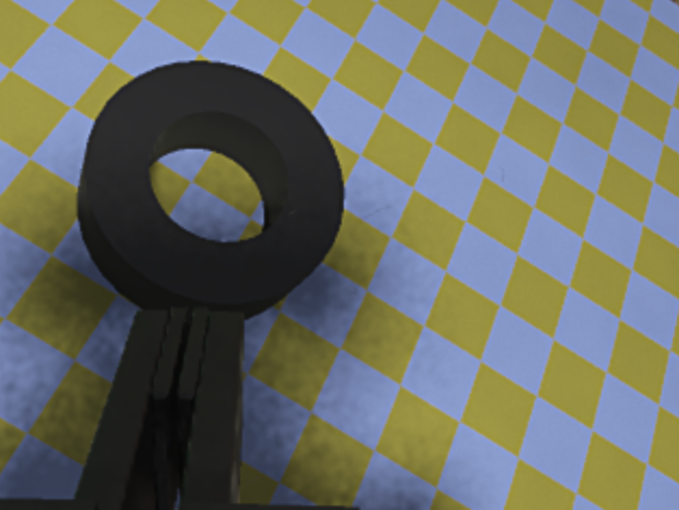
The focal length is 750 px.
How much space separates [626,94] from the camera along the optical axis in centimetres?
25.4

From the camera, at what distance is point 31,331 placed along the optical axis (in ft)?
0.509

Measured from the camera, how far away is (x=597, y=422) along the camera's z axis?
0.205 m

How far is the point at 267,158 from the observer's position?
17.8cm

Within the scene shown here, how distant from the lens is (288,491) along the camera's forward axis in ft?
0.546
